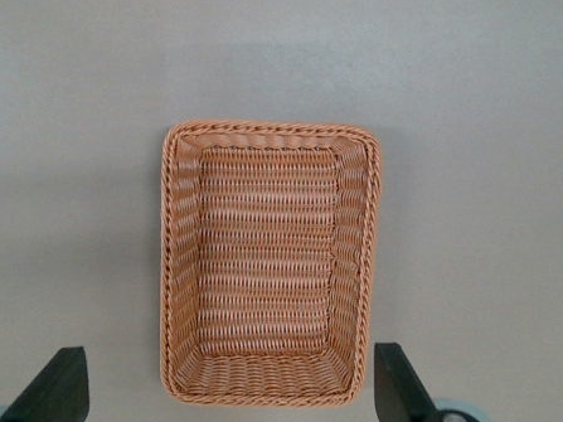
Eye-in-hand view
gripper tip distance to the basket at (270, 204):
43.7 centimetres
